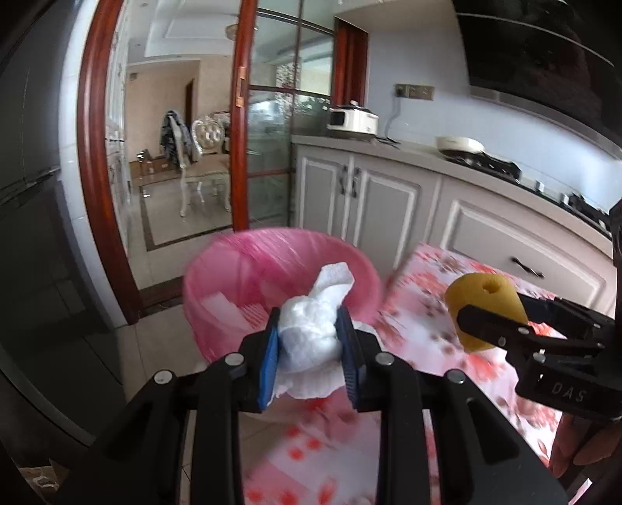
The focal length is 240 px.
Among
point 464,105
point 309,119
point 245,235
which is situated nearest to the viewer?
point 245,235

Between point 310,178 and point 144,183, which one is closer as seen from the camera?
point 310,178

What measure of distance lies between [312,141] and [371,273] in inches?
36.79

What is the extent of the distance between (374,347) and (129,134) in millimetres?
5687

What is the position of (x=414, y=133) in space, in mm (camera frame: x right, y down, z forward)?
(605, -715, 1178)

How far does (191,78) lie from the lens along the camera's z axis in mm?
3703

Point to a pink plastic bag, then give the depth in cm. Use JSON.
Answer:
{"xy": [248, 280], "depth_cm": 40.3}

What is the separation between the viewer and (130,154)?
3662 mm

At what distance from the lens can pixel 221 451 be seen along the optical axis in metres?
0.039

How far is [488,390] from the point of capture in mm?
202

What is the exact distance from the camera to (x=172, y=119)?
1.741 m

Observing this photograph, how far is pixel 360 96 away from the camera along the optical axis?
1.308 meters

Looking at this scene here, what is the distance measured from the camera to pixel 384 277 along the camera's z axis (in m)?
0.984

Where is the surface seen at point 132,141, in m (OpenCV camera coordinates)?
(-3.742, -2.388, 3.571)

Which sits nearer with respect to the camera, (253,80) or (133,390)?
(133,390)

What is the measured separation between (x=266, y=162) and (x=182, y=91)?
4.723 m

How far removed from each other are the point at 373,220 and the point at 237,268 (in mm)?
694

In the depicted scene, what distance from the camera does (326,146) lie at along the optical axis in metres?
0.987

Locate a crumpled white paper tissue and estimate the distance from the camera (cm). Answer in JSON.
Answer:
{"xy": [311, 333], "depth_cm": 10.0}
